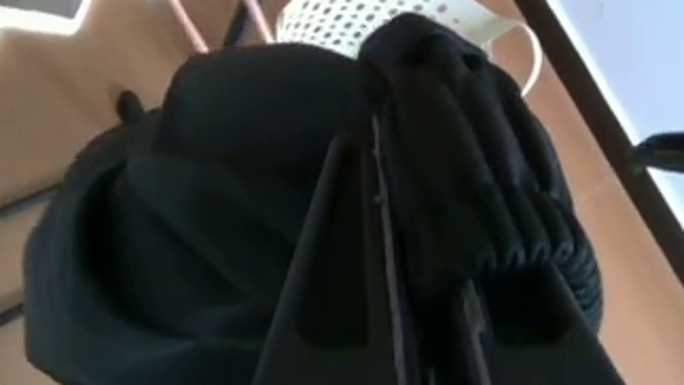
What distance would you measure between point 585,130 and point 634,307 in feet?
1.427

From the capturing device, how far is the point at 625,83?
1529 mm

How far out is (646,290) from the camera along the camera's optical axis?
1.615 m

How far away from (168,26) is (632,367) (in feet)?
4.063

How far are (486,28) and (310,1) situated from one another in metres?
0.342

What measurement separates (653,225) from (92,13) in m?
1.346

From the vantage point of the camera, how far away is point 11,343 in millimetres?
1133

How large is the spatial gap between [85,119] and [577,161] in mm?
1097

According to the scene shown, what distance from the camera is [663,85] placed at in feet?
4.754

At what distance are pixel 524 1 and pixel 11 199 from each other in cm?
121.2

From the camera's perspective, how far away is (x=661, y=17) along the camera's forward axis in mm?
1385

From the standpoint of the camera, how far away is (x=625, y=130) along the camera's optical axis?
1.583 metres

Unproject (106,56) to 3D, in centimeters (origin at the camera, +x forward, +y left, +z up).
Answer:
(132.2, 44.8, 26.4)

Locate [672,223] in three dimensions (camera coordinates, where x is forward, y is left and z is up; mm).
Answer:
(1630, -787, -71)

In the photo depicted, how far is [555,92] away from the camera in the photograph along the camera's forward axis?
1.670m

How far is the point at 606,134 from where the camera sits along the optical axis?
1.634 m

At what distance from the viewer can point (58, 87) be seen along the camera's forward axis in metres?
1.272

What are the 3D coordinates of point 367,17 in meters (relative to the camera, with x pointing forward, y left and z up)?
(1.347, -0.052, 0.345)
